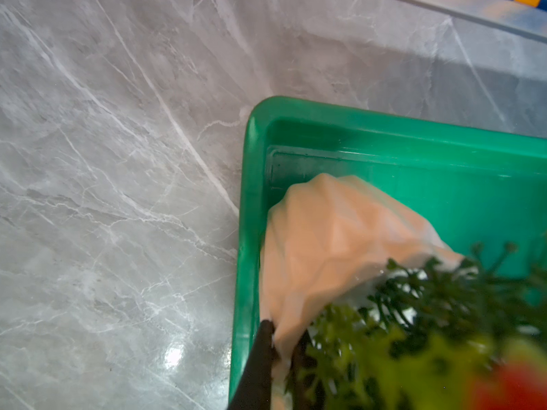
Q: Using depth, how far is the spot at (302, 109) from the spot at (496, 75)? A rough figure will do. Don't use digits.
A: Twenty-one centimetres.
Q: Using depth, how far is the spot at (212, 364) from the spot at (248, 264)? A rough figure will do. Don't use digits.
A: Twelve centimetres.
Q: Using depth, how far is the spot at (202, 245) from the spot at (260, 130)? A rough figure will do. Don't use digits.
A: Eleven centimetres.
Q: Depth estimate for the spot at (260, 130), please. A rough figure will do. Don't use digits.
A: Twelve centimetres.
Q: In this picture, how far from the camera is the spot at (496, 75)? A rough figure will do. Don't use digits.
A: Twenty centimetres.
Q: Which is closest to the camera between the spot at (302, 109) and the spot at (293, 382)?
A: The spot at (293, 382).
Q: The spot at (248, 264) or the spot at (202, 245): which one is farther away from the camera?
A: The spot at (202, 245).
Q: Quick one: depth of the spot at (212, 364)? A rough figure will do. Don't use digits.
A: Twenty centimetres.
